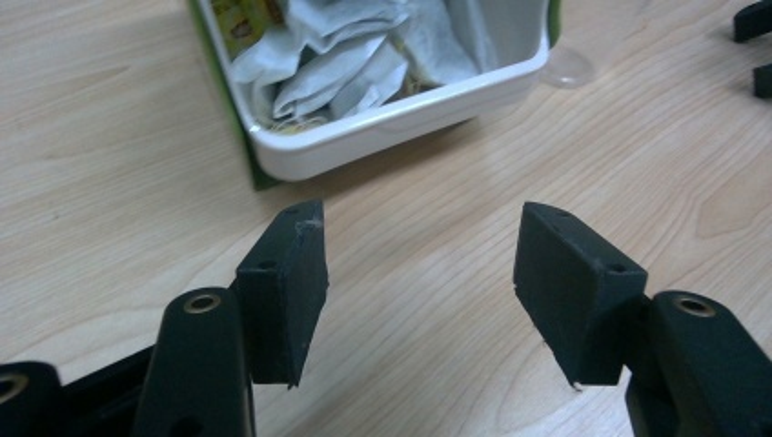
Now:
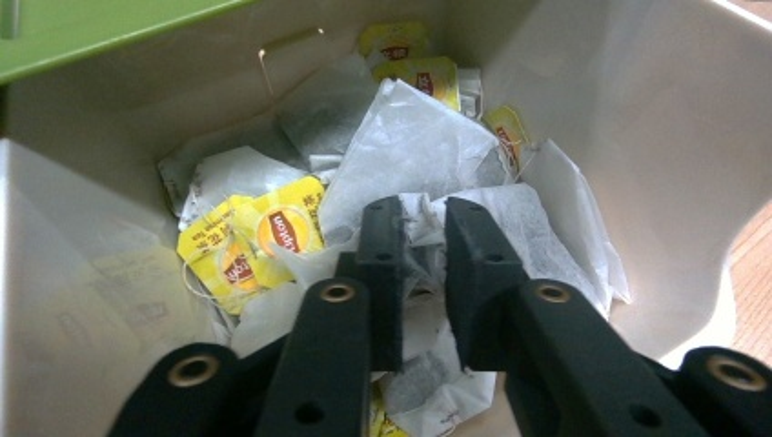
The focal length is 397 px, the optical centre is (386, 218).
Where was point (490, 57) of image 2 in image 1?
out of view
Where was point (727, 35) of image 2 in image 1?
out of view
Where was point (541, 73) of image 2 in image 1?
out of view
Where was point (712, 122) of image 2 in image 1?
out of view
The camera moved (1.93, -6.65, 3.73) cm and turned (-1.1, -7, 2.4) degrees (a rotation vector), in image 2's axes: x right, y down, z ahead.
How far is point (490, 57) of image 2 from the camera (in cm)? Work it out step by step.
Match in image 1: out of view, so can't triangulate
Depth ≈ 14.4 cm
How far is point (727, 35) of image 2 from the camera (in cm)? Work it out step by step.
Match in image 1: out of view, so can't triangulate
Depth ≈ 7.8 cm
